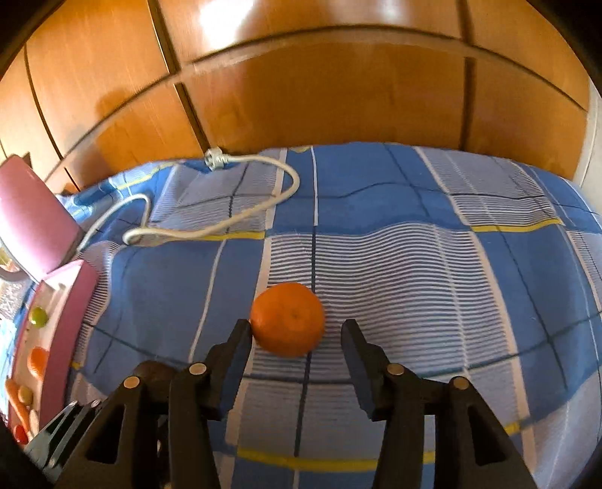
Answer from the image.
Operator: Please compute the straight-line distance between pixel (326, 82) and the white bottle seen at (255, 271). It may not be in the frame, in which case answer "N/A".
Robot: N/A
Operator: Find a blue checked bed and give the pixel. It may not be in the frame, in which case answer "N/A".
Robot: (414, 211)
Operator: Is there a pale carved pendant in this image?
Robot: No.
